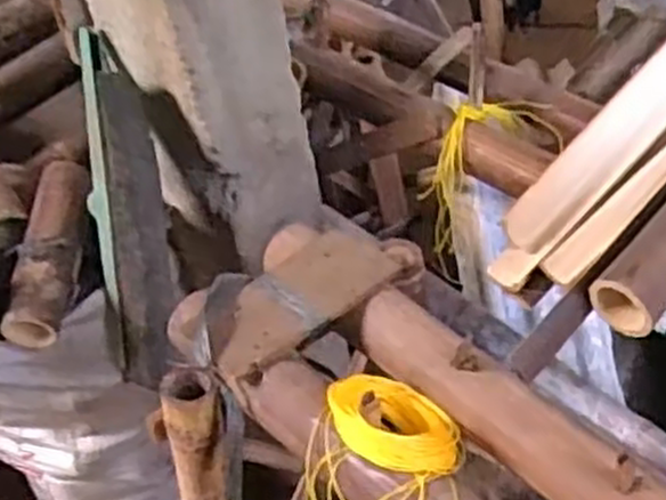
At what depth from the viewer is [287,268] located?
0.869 meters

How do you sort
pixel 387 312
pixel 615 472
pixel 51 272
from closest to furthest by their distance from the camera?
pixel 615 472
pixel 387 312
pixel 51 272

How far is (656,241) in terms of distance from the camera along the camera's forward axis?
803 mm

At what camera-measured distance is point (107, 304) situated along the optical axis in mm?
1118

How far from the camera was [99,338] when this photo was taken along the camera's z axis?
1.143m

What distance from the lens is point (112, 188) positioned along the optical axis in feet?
3.484

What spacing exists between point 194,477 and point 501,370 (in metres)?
0.304

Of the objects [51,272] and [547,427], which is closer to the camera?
[547,427]

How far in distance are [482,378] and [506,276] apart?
0.429 ft

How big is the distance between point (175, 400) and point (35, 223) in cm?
40.8

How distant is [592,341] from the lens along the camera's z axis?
1.513m

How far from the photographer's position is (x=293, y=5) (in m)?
1.238

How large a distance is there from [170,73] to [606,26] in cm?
82.8

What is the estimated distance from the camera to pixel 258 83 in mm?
1044

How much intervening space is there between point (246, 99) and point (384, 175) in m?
0.708

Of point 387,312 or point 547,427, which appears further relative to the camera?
point 387,312

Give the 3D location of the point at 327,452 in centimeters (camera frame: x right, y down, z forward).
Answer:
(-0.4, 16.2, 72.3)

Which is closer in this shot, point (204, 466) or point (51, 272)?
point (204, 466)

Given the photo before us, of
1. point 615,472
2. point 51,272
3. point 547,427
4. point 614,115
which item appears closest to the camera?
point 615,472

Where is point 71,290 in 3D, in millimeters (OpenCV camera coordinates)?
(-298, 50, 1100)

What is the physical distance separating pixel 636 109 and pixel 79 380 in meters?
0.746

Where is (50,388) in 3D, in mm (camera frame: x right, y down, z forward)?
(-347, 175, 1174)

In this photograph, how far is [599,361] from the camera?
59.14 inches
